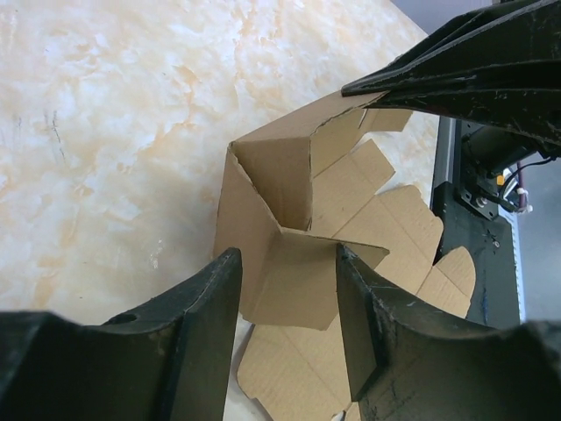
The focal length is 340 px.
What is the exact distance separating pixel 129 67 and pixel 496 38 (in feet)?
0.799

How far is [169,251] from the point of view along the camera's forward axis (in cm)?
21.8

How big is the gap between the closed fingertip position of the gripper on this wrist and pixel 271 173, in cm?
3.6

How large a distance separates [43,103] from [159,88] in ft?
0.263

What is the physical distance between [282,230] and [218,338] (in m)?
0.049

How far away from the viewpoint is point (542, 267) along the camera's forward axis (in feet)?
1.428

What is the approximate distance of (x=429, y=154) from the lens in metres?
0.422

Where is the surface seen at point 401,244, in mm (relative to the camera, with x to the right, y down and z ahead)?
(111, 31, 324)

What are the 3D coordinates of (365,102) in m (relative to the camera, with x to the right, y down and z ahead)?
(0.043, -0.057, 0.180)

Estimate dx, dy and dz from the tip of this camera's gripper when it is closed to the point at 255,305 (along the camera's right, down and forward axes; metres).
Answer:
(-0.015, 0.027, 0.018)

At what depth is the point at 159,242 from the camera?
21.8cm

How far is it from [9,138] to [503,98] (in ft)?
0.857

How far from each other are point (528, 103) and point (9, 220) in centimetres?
25.5

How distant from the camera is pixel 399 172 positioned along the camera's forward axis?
376 mm

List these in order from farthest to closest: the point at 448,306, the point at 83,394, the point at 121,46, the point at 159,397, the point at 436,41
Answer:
1. the point at 448,306
2. the point at 121,46
3. the point at 436,41
4. the point at 159,397
5. the point at 83,394

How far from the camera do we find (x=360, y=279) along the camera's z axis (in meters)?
0.103

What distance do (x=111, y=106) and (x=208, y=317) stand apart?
20.9 centimetres

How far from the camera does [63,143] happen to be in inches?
8.40

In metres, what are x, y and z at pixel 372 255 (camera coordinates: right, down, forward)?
(0.041, 0.021, 0.159)

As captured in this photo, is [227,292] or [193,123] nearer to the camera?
[227,292]

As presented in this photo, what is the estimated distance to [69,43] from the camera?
0.244m

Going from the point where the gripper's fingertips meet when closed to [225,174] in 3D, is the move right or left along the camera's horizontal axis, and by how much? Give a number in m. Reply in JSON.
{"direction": "left", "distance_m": 0.030}

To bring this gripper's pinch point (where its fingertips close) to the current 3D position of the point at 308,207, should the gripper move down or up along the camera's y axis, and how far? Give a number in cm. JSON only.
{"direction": "up", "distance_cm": 2.1}

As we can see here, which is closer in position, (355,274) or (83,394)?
(83,394)

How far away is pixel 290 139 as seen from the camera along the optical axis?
140 millimetres

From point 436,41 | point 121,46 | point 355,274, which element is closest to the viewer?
point 355,274

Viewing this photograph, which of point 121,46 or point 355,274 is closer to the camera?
point 355,274
